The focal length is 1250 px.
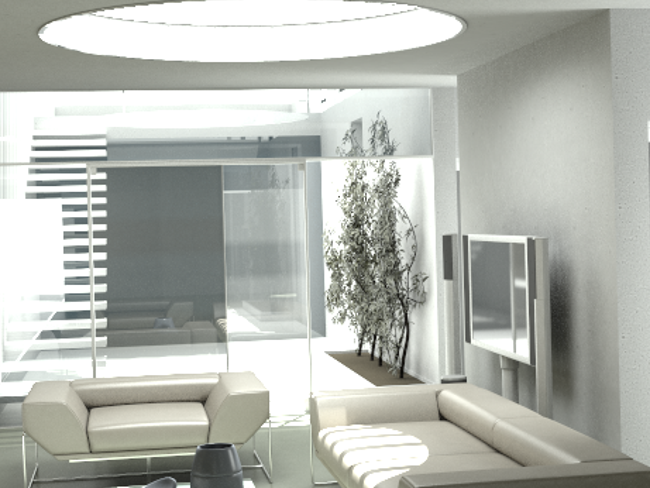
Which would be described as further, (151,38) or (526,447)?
(151,38)

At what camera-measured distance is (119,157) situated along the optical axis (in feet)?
33.5

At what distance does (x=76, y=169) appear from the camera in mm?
10161

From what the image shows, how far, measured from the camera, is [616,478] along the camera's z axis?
4.95 meters

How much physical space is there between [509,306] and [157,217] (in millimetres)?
3505

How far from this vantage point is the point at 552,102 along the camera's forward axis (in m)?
7.64

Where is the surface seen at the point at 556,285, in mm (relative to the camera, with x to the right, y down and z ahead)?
(1424, 256, 7674)

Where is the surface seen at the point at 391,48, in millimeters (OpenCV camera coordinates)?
(434, -1278, 8155)

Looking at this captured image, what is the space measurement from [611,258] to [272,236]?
4.12m

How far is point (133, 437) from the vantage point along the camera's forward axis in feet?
24.7

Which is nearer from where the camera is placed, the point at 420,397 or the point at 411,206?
the point at 420,397

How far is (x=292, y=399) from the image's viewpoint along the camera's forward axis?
34.2ft

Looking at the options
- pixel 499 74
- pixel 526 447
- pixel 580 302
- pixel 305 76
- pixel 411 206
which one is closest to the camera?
pixel 526 447

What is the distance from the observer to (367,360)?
1299cm

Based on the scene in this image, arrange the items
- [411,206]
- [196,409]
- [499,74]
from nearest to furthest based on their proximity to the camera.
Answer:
1. [196,409]
2. [499,74]
3. [411,206]

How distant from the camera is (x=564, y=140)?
24.4 feet

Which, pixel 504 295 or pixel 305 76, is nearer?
pixel 504 295

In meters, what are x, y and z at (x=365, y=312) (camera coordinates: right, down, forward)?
(0.39, 0.65, 12.00)

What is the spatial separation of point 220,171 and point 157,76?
3.97ft

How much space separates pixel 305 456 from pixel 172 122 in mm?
3211

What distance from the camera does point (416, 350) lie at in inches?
452

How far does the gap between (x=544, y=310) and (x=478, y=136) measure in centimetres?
254

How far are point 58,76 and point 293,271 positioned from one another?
100 inches
